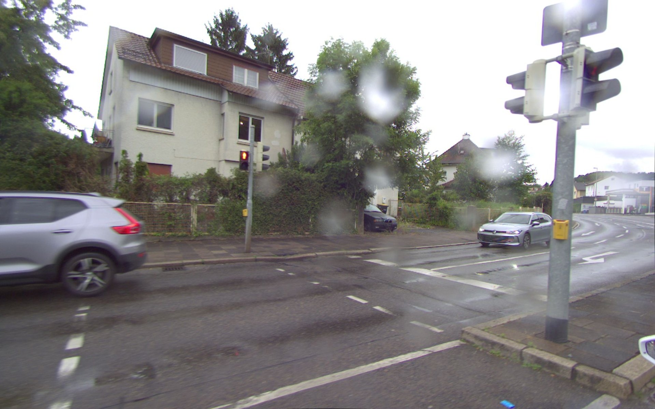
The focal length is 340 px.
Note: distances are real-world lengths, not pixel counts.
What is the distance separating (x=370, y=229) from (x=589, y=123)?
42.6 ft

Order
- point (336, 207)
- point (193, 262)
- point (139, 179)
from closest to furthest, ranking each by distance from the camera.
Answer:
point (193, 262) < point (139, 179) < point (336, 207)

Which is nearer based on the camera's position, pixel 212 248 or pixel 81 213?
pixel 81 213

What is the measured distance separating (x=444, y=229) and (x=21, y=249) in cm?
1765

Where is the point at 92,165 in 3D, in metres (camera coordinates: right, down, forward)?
(-7.72, -1.30, 10.92)

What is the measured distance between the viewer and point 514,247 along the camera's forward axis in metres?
13.6

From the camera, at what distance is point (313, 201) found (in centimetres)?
1401

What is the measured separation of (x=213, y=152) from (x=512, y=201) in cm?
2515

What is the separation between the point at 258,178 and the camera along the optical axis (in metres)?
12.8

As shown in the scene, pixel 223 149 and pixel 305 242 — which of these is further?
pixel 223 149

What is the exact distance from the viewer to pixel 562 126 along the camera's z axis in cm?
353

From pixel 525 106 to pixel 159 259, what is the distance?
5.87 meters

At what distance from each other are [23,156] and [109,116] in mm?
10476

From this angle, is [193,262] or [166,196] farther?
[166,196]

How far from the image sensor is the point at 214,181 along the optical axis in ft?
40.2

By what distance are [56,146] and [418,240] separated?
511 inches

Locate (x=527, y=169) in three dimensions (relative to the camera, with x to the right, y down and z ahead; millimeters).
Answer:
(17982, -3272, 30641)

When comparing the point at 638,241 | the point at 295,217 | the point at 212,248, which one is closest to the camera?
the point at 212,248

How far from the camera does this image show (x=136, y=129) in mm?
15559

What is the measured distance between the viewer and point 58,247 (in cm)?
518

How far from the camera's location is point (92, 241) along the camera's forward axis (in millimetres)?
5417

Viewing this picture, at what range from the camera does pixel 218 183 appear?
40.0 ft

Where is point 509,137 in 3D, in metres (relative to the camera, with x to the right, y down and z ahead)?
(17.21, -6.40, 32.28)
